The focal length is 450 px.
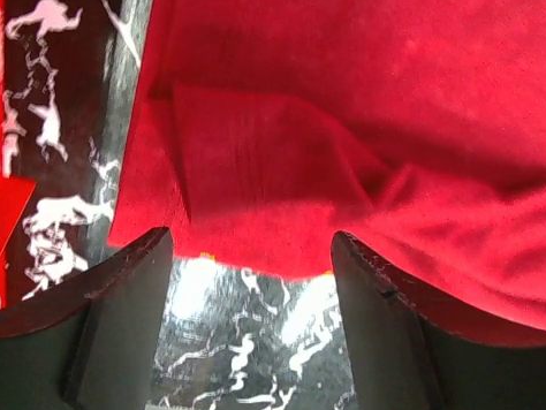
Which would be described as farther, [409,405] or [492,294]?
[492,294]

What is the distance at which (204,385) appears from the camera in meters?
0.27

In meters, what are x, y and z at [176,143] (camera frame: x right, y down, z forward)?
(-0.032, -0.021, 0.148)

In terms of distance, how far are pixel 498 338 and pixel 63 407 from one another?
0.07 metres

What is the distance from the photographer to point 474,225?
17.0 centimetres

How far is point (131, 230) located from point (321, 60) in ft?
0.30

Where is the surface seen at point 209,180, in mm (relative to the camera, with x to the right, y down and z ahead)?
(-22, -9, 153)

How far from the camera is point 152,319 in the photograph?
12.7cm

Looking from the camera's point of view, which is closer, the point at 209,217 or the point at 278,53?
the point at 278,53

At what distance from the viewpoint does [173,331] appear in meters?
0.23

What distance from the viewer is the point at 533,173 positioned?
0.569 ft

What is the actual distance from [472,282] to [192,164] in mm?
131

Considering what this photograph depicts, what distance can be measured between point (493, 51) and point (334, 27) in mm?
52

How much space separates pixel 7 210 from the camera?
0.14m

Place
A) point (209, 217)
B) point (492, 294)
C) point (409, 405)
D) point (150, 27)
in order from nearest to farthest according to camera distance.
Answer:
1. point (409, 405)
2. point (150, 27)
3. point (209, 217)
4. point (492, 294)

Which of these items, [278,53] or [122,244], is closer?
[278,53]

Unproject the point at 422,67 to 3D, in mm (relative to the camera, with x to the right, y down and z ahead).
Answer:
(48, -44, 144)

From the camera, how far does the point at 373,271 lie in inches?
4.30

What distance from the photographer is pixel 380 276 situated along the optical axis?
0.343ft

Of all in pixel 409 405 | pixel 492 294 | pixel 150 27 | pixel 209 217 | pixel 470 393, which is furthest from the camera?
pixel 492 294

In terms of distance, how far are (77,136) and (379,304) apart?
4.59 inches

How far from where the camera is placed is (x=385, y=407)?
0.10 metres
